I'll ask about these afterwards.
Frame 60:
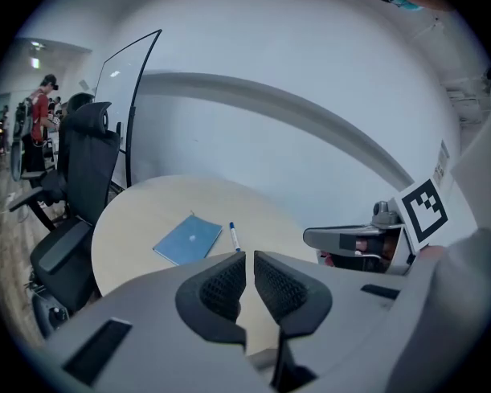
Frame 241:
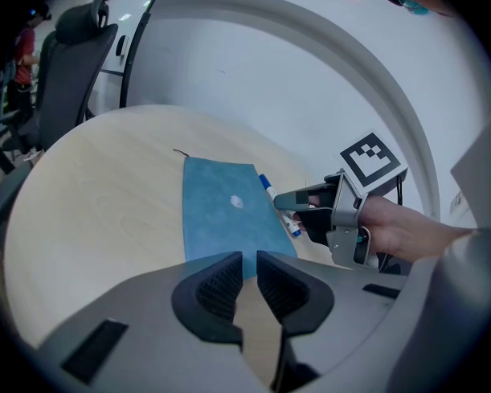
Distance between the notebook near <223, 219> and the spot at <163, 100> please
Approx. 47.5 inches

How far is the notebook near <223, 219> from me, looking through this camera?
Approx. 6.7 inches

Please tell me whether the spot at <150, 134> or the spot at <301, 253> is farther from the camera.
The spot at <150, 134>

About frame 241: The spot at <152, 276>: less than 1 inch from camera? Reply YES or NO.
NO

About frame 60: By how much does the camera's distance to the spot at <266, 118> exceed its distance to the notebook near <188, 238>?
Approx. 16.8 inches

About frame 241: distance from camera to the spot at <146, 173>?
Approx. 6.4 inches

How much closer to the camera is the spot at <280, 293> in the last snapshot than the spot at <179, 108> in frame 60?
32.6 inches

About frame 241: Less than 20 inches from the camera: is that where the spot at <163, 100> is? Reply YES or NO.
NO

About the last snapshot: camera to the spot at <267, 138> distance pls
Approx. 28.9 inches

